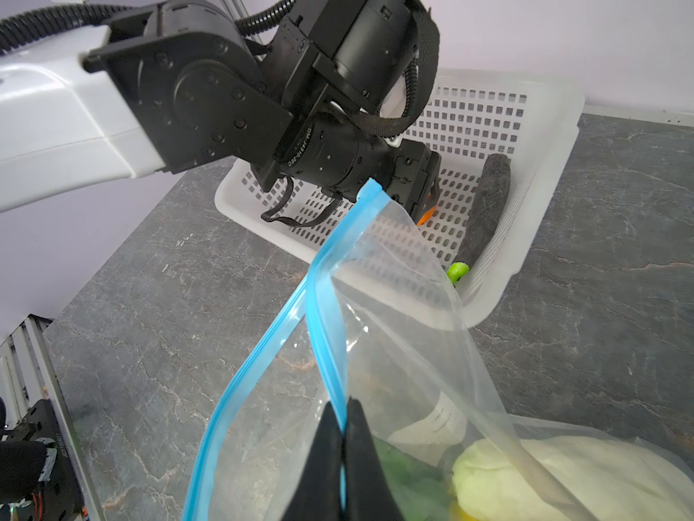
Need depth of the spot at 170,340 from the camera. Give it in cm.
The camera is 42.9 cm from the spot at 170,340.

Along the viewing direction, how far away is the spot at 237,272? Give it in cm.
Close to 44.5 cm.

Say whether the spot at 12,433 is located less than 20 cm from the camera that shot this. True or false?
false

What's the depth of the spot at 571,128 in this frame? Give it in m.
Somewhere near 0.249 m.

